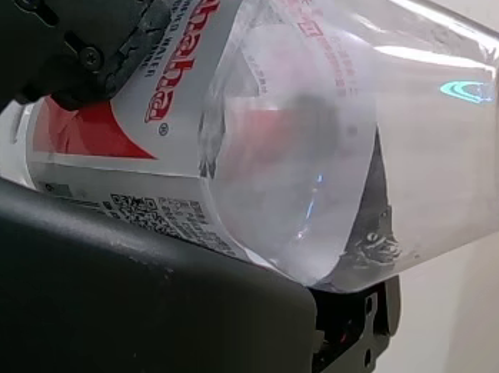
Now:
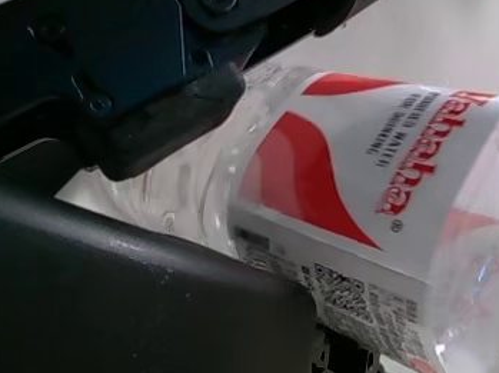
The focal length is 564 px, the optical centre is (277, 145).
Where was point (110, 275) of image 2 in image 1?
on the gripper
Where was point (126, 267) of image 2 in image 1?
on the gripper
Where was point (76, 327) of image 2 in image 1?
on the gripper
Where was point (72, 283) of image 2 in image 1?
on the gripper
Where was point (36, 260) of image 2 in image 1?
on the gripper
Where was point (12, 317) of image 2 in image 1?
on the gripper
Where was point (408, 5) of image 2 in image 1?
out of view
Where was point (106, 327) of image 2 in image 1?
on the gripper
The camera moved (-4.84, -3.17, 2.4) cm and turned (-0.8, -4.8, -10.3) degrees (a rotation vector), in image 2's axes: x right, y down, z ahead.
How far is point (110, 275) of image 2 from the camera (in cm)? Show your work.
Same point in image 1: it moves with the camera, so can't triangulate
Depth by eye ~ 6.0 cm
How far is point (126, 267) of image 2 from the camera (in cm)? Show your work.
Same point in image 1: it moves with the camera, so can't triangulate
Depth by eye ~ 6.1 cm
